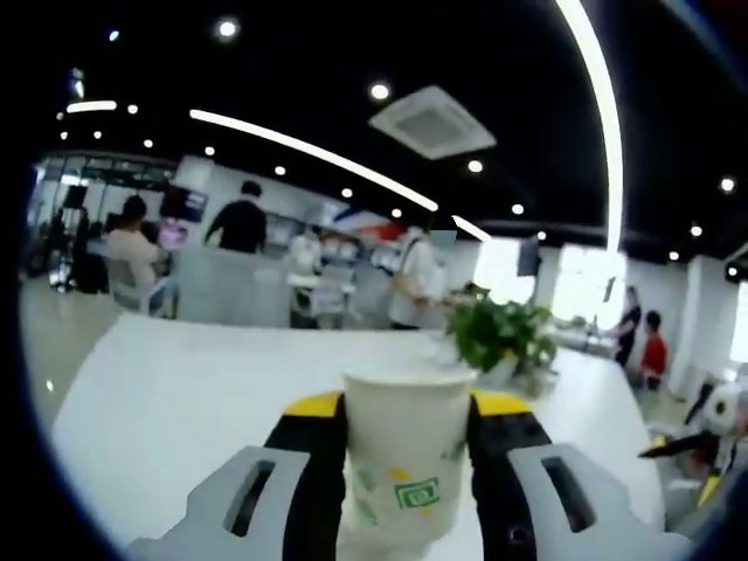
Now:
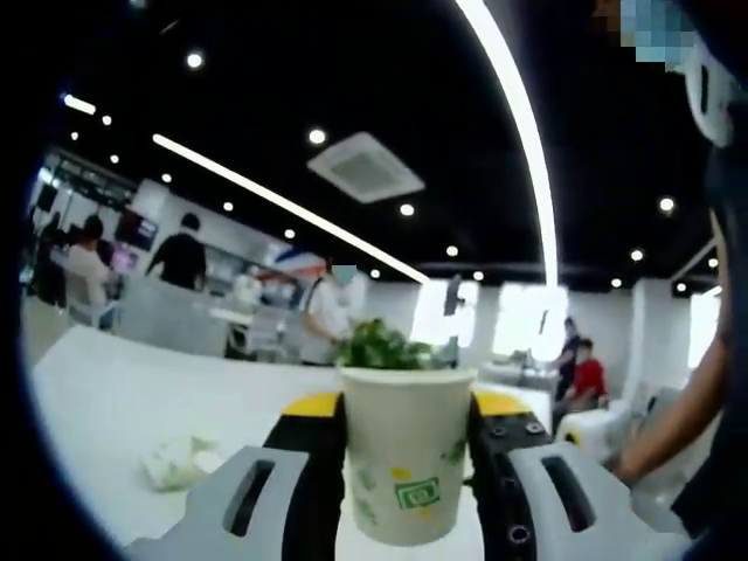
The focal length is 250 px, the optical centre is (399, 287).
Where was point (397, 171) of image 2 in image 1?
[468, 125]
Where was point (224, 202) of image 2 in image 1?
[276, 167]
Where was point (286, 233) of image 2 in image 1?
[343, 192]
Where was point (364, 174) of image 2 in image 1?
[431, 129]
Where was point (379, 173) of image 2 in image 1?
[448, 128]
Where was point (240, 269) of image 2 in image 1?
[296, 231]
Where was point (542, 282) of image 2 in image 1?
[603, 246]
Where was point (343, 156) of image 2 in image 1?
[409, 110]
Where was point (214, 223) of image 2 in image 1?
[268, 189]
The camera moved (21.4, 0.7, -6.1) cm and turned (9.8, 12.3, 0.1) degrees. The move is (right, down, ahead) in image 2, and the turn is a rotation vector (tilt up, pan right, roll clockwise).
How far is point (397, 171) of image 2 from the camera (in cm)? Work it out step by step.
In image 1: (468, 125)
Lens distortion: too large to triangulate
Depth by eye ~ 224.6 cm
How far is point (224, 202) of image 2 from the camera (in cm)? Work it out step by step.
In image 1: (276, 167)
Lens distortion: too large to triangulate
Depth by eye ~ 389.7 cm
